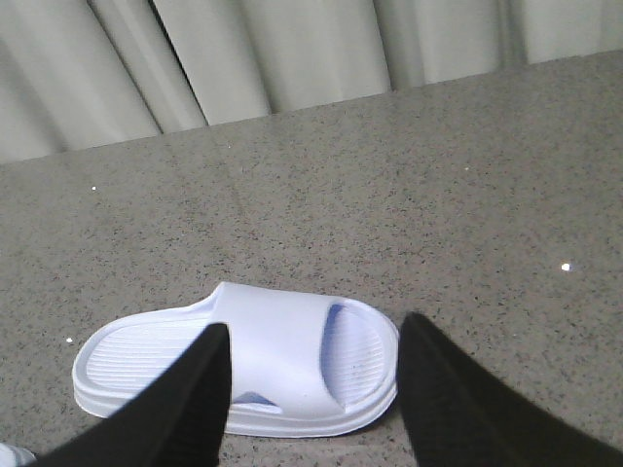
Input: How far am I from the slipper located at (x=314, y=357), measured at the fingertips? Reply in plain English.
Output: Distance is 7.1 inches.
